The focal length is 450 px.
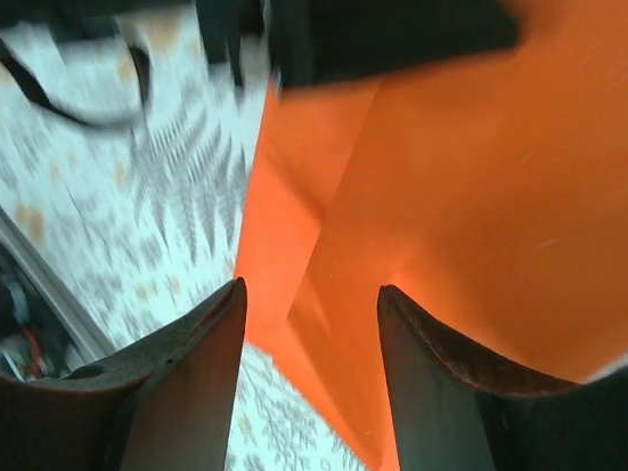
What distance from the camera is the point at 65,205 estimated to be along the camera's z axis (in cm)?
41.3

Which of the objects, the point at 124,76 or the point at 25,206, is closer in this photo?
the point at 124,76

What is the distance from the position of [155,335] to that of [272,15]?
8.1cm

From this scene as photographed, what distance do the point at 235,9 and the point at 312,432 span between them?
0.216m

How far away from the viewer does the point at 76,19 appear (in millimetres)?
125

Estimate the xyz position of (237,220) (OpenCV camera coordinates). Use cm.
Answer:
(-4.7, -0.9, 27.6)

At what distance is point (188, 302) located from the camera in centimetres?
30.9

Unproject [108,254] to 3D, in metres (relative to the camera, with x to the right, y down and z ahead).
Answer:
(-0.170, 0.016, 0.370)

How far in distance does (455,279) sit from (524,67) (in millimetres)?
83

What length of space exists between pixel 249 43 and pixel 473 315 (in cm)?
13.1

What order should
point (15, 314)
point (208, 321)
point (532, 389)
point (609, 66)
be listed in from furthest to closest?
point (15, 314), point (609, 66), point (208, 321), point (532, 389)

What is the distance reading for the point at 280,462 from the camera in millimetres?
262

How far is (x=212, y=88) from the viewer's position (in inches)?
11.30

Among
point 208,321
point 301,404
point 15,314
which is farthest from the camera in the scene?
point 15,314

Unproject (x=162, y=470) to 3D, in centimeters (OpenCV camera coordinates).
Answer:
(-2.4, 3.8, 7.1)

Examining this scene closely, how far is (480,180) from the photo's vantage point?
17.0cm

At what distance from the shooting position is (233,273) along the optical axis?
0.922 ft

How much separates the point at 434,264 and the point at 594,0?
0.349 ft

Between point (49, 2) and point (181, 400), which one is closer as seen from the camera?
point (181, 400)

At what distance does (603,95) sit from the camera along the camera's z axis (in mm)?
145

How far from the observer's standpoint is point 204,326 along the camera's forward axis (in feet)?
0.334

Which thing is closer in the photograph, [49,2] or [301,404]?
[49,2]

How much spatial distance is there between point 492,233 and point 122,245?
288 mm
